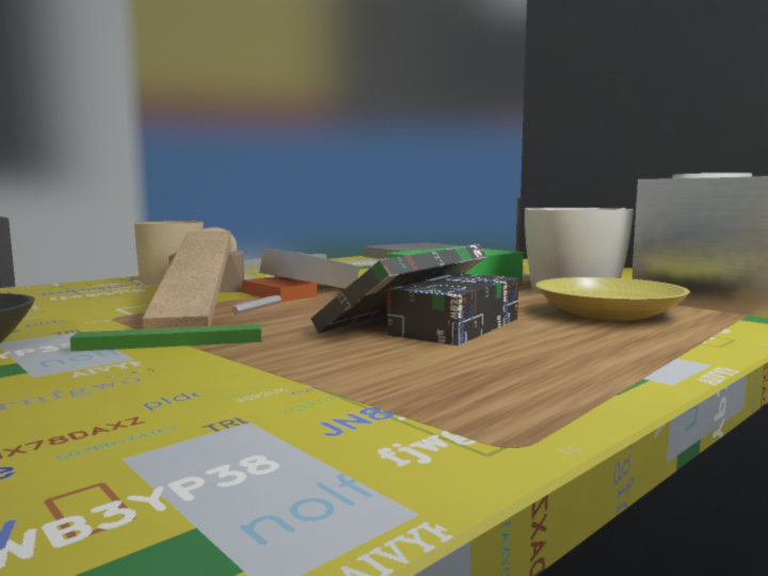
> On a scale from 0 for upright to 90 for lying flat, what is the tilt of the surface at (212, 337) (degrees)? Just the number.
1
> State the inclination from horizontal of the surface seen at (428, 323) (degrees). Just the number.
90
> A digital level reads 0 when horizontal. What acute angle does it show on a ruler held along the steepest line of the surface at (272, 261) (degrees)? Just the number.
76
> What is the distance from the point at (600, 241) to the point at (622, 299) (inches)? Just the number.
5.0
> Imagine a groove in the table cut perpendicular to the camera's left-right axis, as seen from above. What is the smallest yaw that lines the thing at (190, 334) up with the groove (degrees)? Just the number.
78
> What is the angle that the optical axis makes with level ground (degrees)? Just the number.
9
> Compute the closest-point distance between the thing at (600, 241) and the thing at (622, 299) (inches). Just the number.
0.6
